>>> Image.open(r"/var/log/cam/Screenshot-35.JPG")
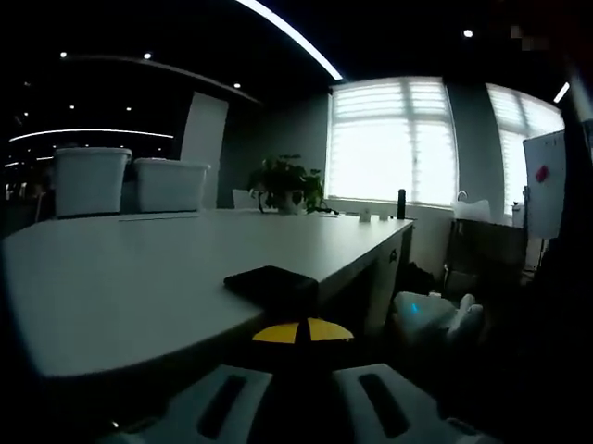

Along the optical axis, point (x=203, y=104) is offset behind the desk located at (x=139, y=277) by 7.6 feet.
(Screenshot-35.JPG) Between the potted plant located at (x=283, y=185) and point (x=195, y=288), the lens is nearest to point (x=195, y=288).
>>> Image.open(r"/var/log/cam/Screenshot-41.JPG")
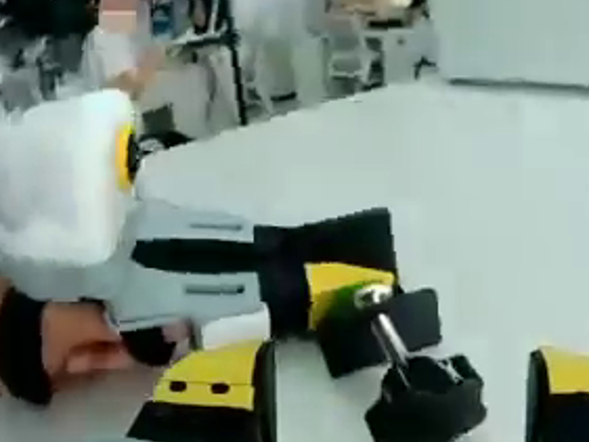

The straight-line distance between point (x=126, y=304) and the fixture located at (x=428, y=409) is 0.4 feet.
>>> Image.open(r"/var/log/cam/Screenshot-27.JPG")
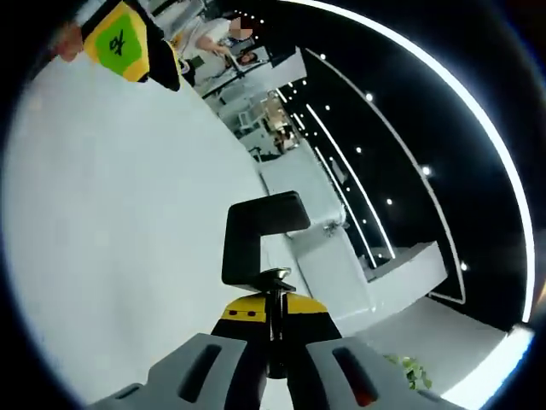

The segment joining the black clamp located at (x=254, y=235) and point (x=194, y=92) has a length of 1.9 feet.
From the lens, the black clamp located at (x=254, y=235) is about 0.5 feet away.
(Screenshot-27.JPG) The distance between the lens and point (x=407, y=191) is 10.0 feet.
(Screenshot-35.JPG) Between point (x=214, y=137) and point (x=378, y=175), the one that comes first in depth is point (x=378, y=175).
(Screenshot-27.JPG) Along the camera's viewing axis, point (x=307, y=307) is 0.3 feet out.
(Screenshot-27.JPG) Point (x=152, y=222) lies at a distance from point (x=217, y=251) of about 0.4 feet.
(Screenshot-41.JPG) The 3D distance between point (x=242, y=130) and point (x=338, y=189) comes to 1.1 feet.
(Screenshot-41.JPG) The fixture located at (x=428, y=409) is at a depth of 0.4 feet.
